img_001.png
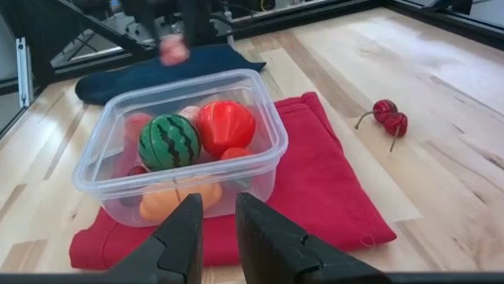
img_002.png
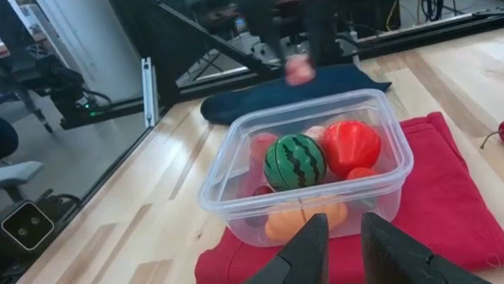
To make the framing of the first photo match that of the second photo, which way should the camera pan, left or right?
left
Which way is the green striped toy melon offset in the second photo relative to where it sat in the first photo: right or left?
right
